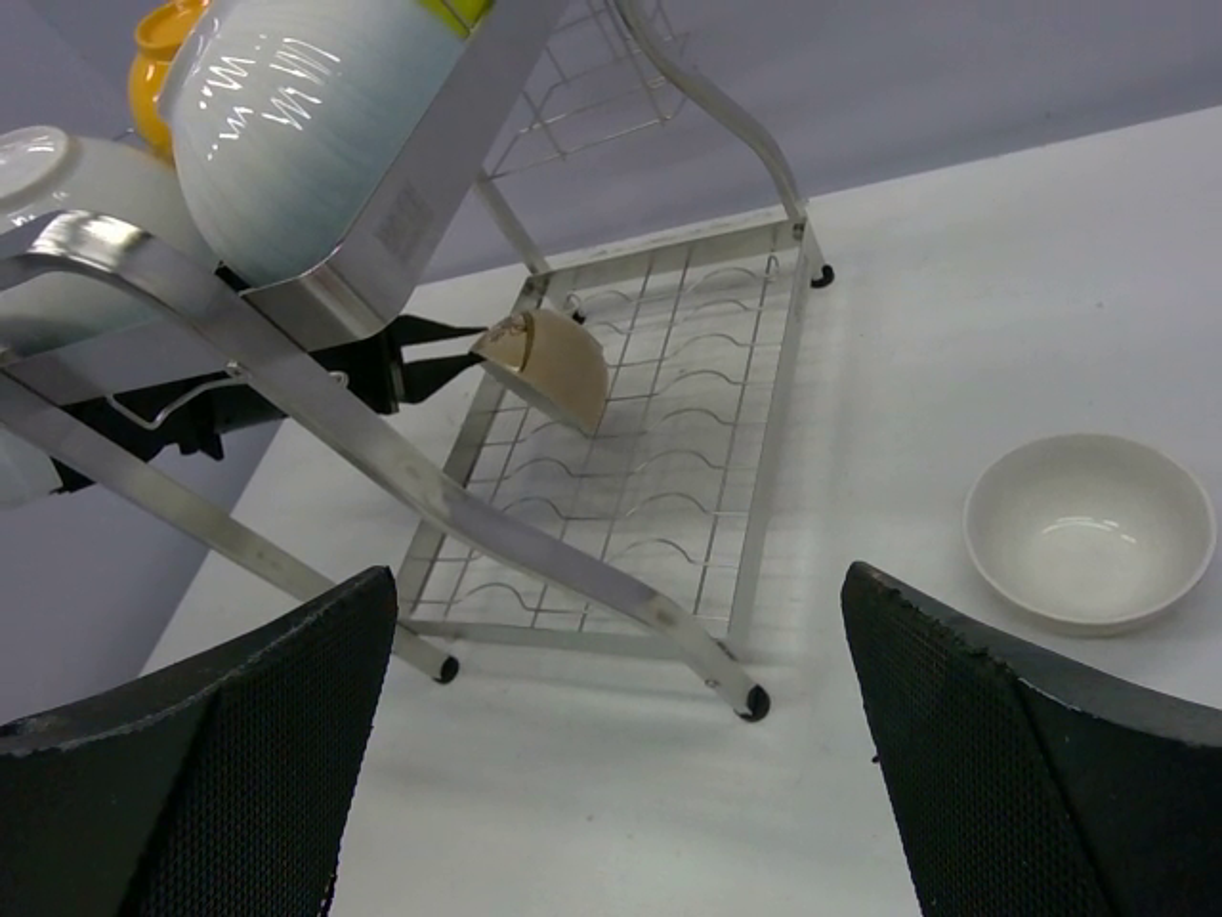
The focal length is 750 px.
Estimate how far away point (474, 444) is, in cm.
65.8
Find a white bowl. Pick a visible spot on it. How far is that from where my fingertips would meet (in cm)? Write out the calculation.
Where the fingertips would meet: pixel (618, 561), depth ≈ 14.9 cm
White bowl: pixel (1089, 530), depth ≈ 43.7 cm
Ahead = object depth − fingertip depth = 43.7 − 14.9 = 28.8 cm
Right of the fingertips ≈ 27.4 cm
Down from the fingertips ≈ 1.7 cm
Total distance = √(ahead² + right² + down²) = √(28.8² + 27.4² + 1.7²) = 39.8 cm
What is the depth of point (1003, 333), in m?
0.55
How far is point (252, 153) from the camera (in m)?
0.22
